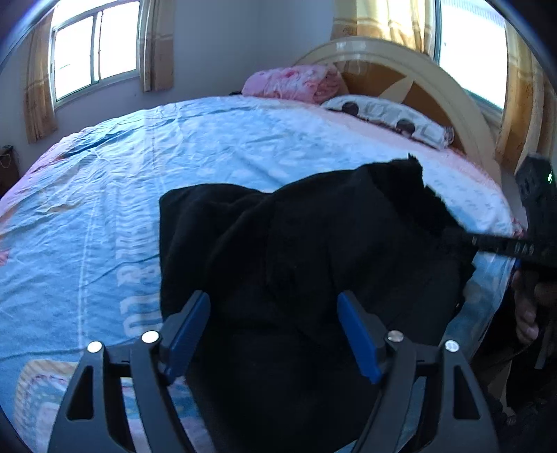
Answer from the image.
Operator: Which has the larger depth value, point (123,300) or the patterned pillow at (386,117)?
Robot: The patterned pillow at (386,117)
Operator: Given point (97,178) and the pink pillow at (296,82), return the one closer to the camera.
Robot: Point (97,178)
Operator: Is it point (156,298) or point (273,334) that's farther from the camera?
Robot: Point (156,298)
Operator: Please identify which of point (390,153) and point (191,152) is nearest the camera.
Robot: Point (191,152)
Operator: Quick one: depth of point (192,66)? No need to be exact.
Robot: 1479mm
